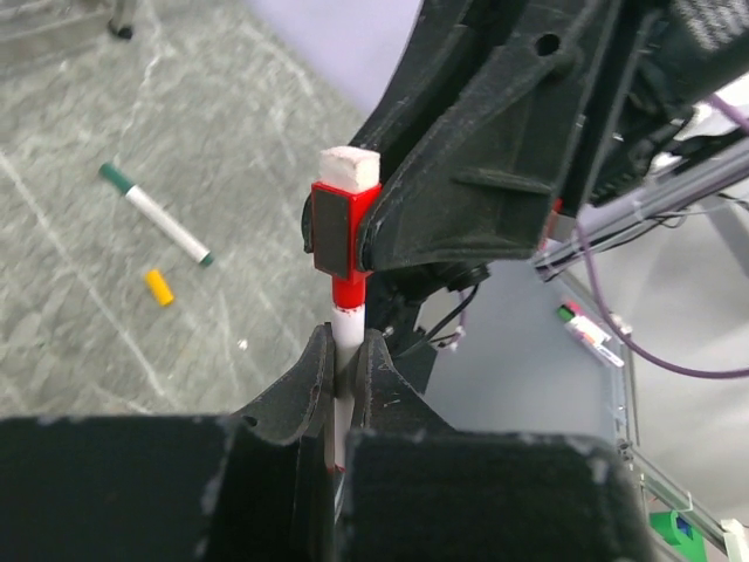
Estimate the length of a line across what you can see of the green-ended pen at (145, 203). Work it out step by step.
Real span ≈ 12.5 cm
Opposite edges: (102, 165), (211, 263)
Span in the image = √((211 - 102)² + (263 - 165)²) = 147 px
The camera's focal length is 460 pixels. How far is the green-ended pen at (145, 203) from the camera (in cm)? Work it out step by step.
Depth = focal length · real span / span in the image = 460 · 12.5 / 147 = 39.1 cm
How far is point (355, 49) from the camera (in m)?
0.680
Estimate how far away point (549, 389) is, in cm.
67.5
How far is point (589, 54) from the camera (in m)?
0.137
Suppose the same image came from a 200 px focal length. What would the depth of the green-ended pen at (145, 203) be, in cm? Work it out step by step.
Depth = focal length · real span / span in the image = 200 · 12.5 / 147 = 17.0 cm
